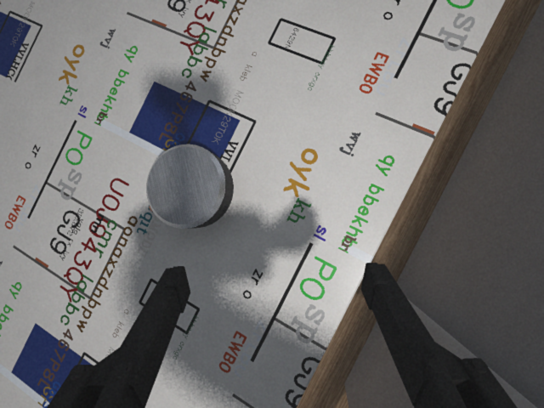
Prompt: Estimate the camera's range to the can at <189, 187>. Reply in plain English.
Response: The can at <189, 187> appears at a camera distance of 25.0 centimetres.

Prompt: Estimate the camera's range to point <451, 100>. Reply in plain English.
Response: Point <451, 100> appears at a camera distance of 24.9 centimetres.

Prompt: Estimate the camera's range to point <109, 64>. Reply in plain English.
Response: Point <109, 64> appears at a camera distance of 31.6 centimetres.

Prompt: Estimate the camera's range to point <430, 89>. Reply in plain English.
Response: Point <430, 89> appears at a camera distance of 25.3 centimetres.

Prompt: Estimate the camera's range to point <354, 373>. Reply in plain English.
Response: Point <354, 373> appears at a camera distance of 94.0 centimetres.

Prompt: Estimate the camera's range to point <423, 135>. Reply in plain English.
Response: Point <423, 135> appears at a camera distance of 25.1 centimetres.

